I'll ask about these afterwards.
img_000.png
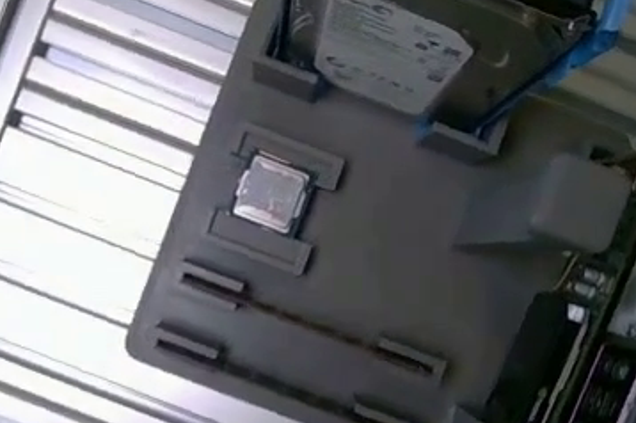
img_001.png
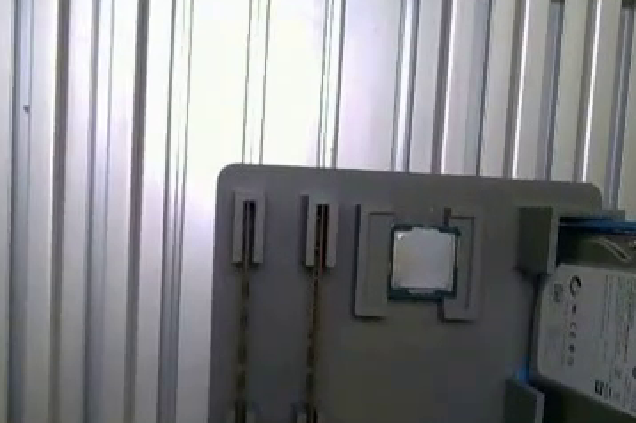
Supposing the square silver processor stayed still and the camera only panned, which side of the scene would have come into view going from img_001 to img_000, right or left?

right

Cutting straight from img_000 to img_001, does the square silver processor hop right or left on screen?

right

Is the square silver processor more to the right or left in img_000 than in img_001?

left

